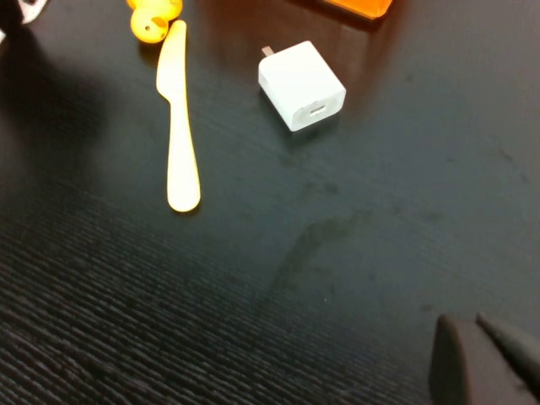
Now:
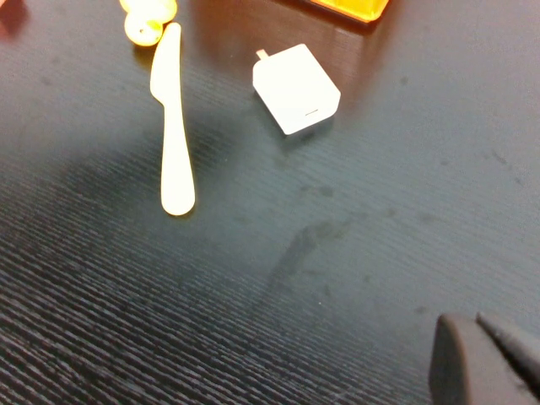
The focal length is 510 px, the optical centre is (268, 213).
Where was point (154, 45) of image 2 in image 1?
[160, 43]
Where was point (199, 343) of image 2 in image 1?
[205, 340]
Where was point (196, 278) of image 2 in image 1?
[201, 275]
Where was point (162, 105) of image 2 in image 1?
[168, 102]
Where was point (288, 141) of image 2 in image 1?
[293, 138]
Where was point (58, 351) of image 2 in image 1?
[65, 347]
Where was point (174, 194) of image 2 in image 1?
[179, 190]
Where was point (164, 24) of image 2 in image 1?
[170, 22]
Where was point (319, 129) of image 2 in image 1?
[324, 127]
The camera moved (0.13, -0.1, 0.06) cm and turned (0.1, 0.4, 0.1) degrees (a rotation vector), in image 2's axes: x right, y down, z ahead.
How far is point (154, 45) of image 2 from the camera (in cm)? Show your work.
In image 1: (160, 43)
Lens distortion: small
Corrected for the turn = (160, 43) rotated by (-0.1, -0.4, -0.1) degrees = (156, 44)
Parallax in x = 156 - 154 = 2 px, too small to triangulate
Estimated depth ≈ 42.1 cm
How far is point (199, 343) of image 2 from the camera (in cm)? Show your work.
In image 1: (205, 340)
Lens distortion: small
Corrected for the turn = (205, 340) rotated by (-0.1, -0.4, -0.1) degrees = (202, 341)
Parallax in x = 202 - 199 = 3 px, too small to triangulate
Estimated depth ≈ 31.8 cm
